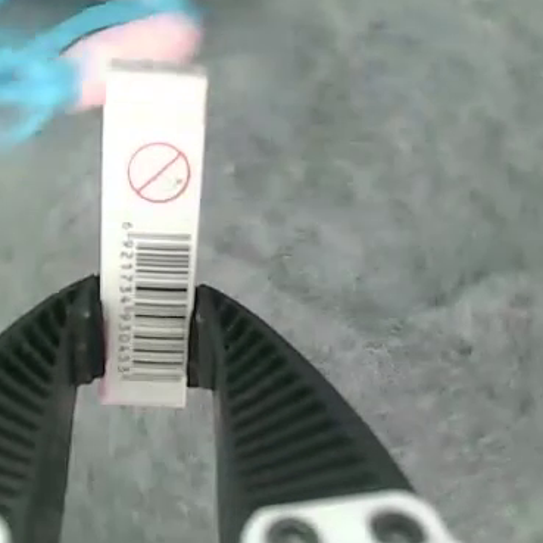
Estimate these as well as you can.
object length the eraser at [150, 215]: 6.5 cm.
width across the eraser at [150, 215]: 1.8 cm.
